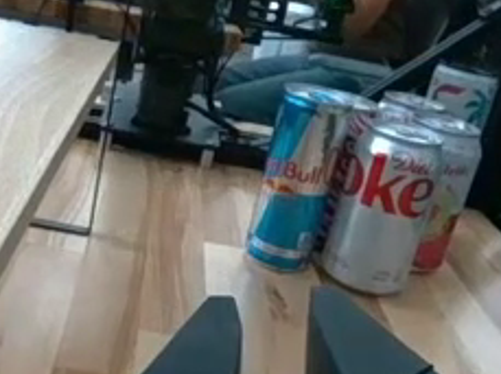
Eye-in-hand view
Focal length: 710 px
Pushing it toward the image centre, which direction does the white can near (464, 90) go: left or right?
left
Suppose someone mistakenly exchanged the positions of the silver can near (386, 191) and the white can near (464, 90). Would the silver can near (386, 191) end up on the left or right of the white can near (464, 90) from this camera's view?
right
Is the silver can near (386, 191) closer to the image's right edge than to its left edge?
yes
